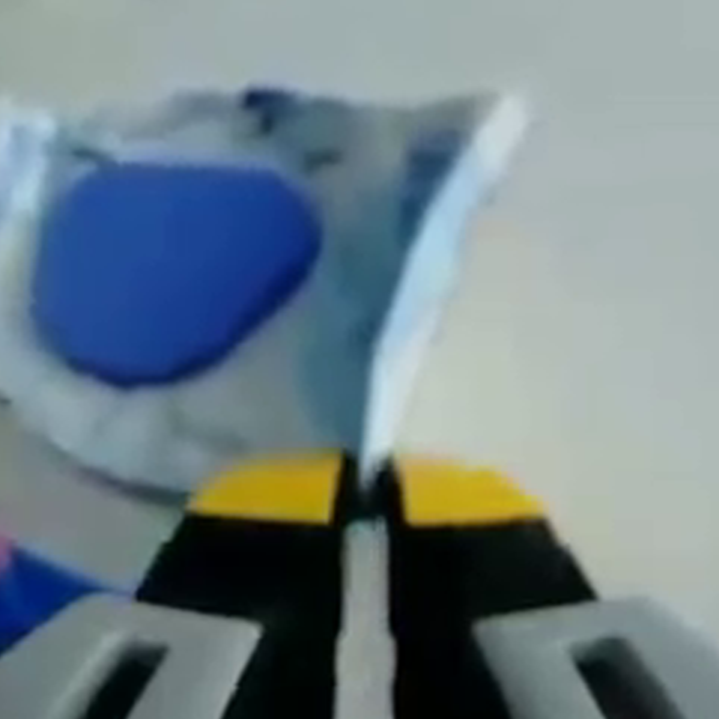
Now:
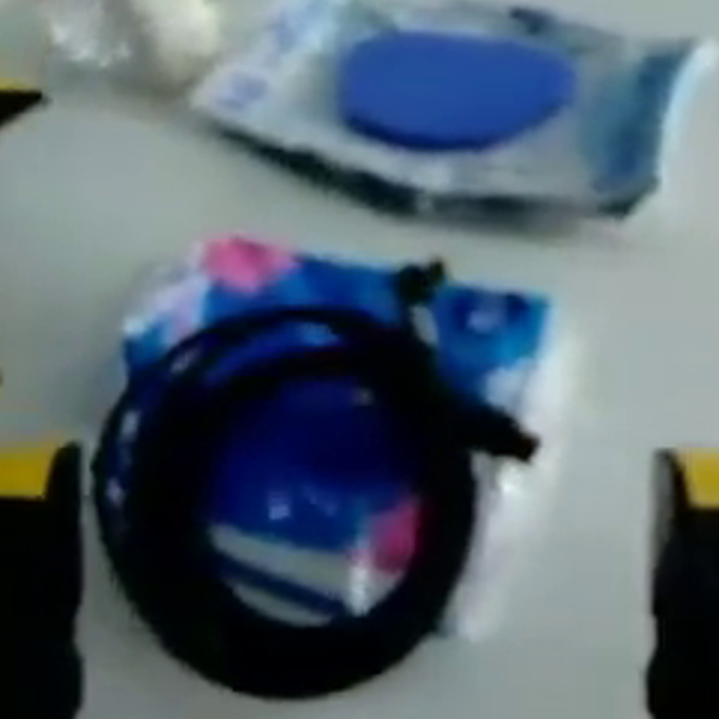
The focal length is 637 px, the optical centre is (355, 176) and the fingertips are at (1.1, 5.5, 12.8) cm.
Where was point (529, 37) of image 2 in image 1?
[261, 145]
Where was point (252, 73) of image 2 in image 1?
out of view
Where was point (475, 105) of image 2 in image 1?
[185, 296]
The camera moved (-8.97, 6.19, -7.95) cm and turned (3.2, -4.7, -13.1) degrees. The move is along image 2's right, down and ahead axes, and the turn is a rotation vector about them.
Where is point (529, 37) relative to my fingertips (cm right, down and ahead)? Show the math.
In image 1: (261, 145)
Lens distortion: small
With the camera's turn undone = (261, 145) rotated by (-3.2, 4.7, 13.1) degrees = (319, 166)
Parallax in x = 319 − 529 = -210 px
Pixels from centre = 319 − 355 = -36 px
Depth = (focal length × move right − pixels from centre × move ahead) / parallax = (637 × (-8.97) − (-36) × (-7.95)) / (-210) = (-5713.89 − 286.2) / (-210) = -6000.09 / (-210) = 28.6 cm
Right of the camera ≈ 8.2 cm
Down from the camera ≈ -6.5 cm
From the fingertips = (right, down, depth) − fingertips = (8.2, -6.5, 28.6) − (1.1, 5.5, 12.8) = (7.1, -12.0, 15.8) cm
Between the fingers? no
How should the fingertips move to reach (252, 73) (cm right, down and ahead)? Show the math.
In image 1: out of view, so can't triangulate
Depth by eye ≈ 30.3 cm
Right of the camera = (x − centre x) × depth / focal length = (252 − 355) × 30.3 / 637 = -4.9 cm
Down from the camera = (y − centre y) × depth / focal length = (73 − 176) × 30.3 / 637 = -4.9 cm
From the fingertips = (right, down, depth) − fingertips = (-4.9, -4.9, 30.3) − (1.1, 5.5, 12.8) = (-6.0, -10.4, 17.5) cm
Between the fingers? no
